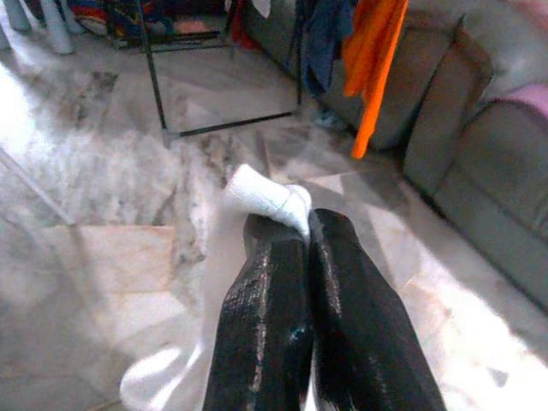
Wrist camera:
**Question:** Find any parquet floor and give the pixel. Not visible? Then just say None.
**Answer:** None

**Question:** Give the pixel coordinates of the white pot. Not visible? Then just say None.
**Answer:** None

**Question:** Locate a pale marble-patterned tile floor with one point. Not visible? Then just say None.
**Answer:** (102, 172)

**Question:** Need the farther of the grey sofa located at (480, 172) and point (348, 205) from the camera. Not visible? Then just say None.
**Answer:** point (348, 205)

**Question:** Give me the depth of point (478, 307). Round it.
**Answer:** about 89 cm

